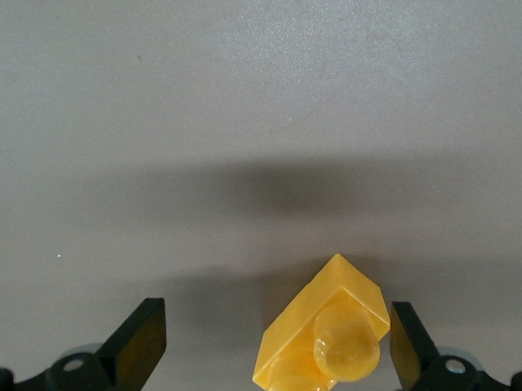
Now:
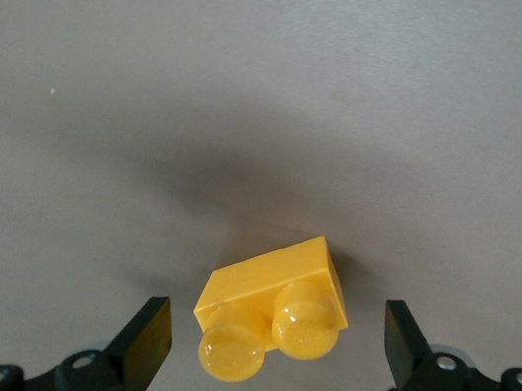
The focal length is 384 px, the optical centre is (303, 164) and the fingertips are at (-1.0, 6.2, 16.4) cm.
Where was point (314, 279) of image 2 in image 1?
[335, 300]
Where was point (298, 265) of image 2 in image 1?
[320, 293]
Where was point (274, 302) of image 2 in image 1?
[313, 338]
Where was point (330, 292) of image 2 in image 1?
[355, 304]
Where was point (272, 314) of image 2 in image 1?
[316, 349]
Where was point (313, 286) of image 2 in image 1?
[337, 306]
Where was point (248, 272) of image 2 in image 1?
[286, 320]
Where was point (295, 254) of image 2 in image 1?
[317, 283]
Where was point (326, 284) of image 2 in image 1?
[347, 299]
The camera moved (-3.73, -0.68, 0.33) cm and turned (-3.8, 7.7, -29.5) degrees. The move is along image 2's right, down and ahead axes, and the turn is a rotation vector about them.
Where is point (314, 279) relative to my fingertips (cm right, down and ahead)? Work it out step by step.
In image 1: (335, 300)
Lens distortion: small
Without the rotation = (335, 300) rotated by (3.8, -7.7, 29.5) degrees = (221, 259)
Disparity in x = 221 − 314 = -93 px
Pixels from centre = 221 − 303 = -82 px
Depth = (focal length × move right − pixels from centre × move ahead) ÷ disparity = (384 × (-3.73) − (-82) × 0.33) ÷ (-93) = (-1432.32 − (-27.06)) ÷ (-93) = -1405.26 ÷ (-93) = 15.1 cm
Right of the camera = (x − centre x) × depth ÷ focal length = (314 − 303) × 15.1 ÷ 384 = 0.4 cm
Down from the camera = (y − centre y) × depth ÷ focal length = (279 − 164) × 15.1 ÷ 384 = 4.5 cm
Offset = (right, down, depth) − fingertips = (0.4, 4.5, 15.1) − (-1.0, 6.2, 16.4) = (1.4, -1.7, -1.3) cm
If I closed now, would that point be between the fingertips? maybe
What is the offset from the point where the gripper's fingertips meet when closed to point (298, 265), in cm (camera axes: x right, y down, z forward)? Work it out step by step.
In image 1: (320, 293)
Lens distortion: small
Without the rotation = (320, 293) rotated by (3.8, -7.7, 29.5) degrees = (212, 247)
Disparity in x = 212 − 298 = -86 px
Pixels from centre = 212 − 303 = -91 px
Depth = (focal length × move right − pixels from centre × move ahead) ÷ disparity = (384 × (-3.73) − (-91) × 0.33) ÷ (-86) = (-1432.32 − (-30.03)) ÷ (-86) = -1402.29 ÷ (-86) = 16.3 cm
Right of the camera = (x − centre x) × depth ÷ focal length = (298 − 303) × 16.3 ÷ 384 = -0.2 cm
Down from the camera = (y − centre y) × depth ÷ focal length = (265 − 164) × 16.3 ÷ 384 = 4.3 cm
Offset = (right, down, depth) − fingertips = (-0.2, 4.3, 16.3) − (-1.0, 6.2, 16.4) = (0.8, -1.9, -0.1) cm
If I closed now, would that point be between the fingertips? no
